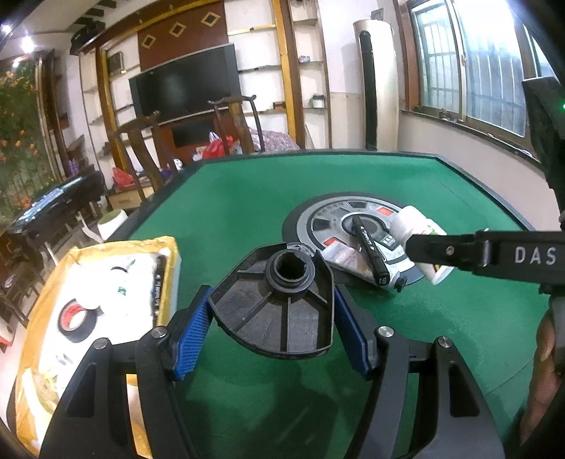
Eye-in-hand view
What's the depth of the white tube located at column 350, row 261 in this frame? Looks like 232 mm.
What's the range from the camera to point column 261, row 49? Roughly 1580 mm.
Check which of the black marker located at column 371, row 245 and point column 295, row 56 is farther from the camera. Farther: point column 295, row 56
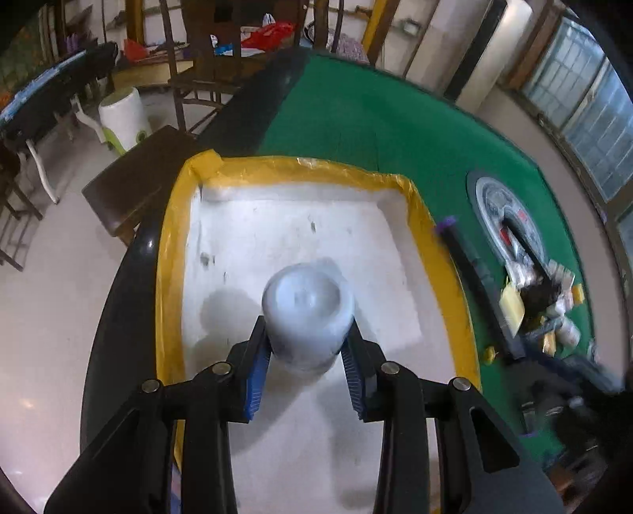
What's the depth of the green table located at column 376, row 119 in this frame? Looks like 314 mm.
What's the range from the camera to point column 482, row 362? Roughly 175 mm.
Check which of the white yellow-rimmed tray located at column 170, row 277 and the white bottle located at column 307, row 312 is farther from the camera. Farther: the white yellow-rimmed tray
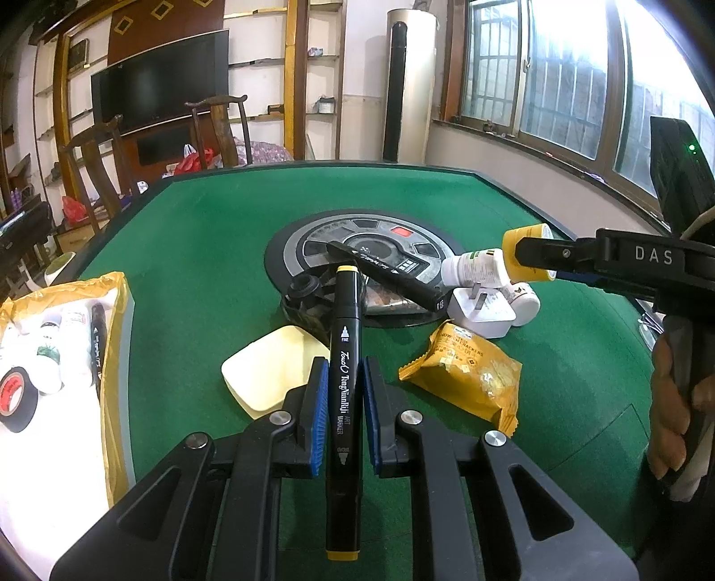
What's the depth of the black clip located at column 309, row 300 in this frame? Looks like 198 mm.
What's the range from the camera to the yellow snack packet located at column 465, row 376? Roughly 147 mm.
Check which of the black marker located at column 343, row 358 and the yellow-edged tray located at column 114, row 340 is farther from the camera. Farther: the yellow-edged tray
